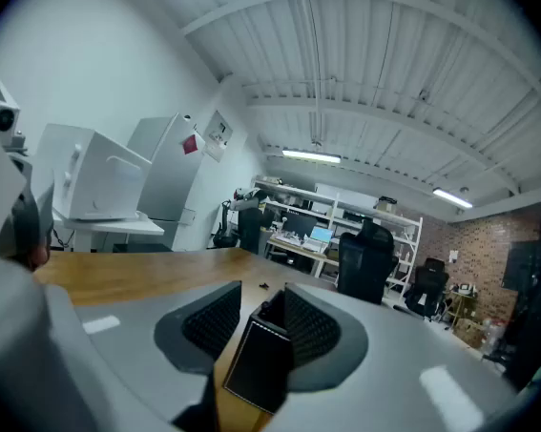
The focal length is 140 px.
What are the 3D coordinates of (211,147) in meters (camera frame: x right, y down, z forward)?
(-0.826, -0.960, 1.803)

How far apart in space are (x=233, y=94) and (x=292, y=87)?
913 millimetres

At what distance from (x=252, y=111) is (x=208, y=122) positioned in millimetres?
1222

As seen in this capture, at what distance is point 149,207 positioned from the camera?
35.98 inches

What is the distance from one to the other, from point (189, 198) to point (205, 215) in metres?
0.461

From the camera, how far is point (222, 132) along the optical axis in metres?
1.899

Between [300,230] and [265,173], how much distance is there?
2.164 metres

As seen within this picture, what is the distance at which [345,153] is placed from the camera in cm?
289.5

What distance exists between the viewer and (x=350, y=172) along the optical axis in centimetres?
325.9

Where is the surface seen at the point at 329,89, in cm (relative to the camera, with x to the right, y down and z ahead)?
(83.4, -175.3, 151.9)

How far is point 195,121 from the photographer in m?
1.531

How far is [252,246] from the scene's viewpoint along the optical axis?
1.538m

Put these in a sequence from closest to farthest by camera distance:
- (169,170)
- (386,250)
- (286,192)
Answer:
1. (386,250)
2. (169,170)
3. (286,192)

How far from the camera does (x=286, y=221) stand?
268.0cm

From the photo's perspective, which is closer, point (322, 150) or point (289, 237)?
point (289, 237)

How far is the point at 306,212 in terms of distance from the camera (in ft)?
10.247

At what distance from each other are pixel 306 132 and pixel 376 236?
8.162 feet

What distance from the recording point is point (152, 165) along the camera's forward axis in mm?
827

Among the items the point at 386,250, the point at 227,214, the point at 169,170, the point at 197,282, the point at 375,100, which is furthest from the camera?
the point at 227,214

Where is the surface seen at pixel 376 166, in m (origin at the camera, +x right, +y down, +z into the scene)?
(2.503, -1.151, 2.859)

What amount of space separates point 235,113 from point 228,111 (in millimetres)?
194

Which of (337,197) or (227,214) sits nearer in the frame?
(227,214)

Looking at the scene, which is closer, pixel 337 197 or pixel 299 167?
pixel 337 197
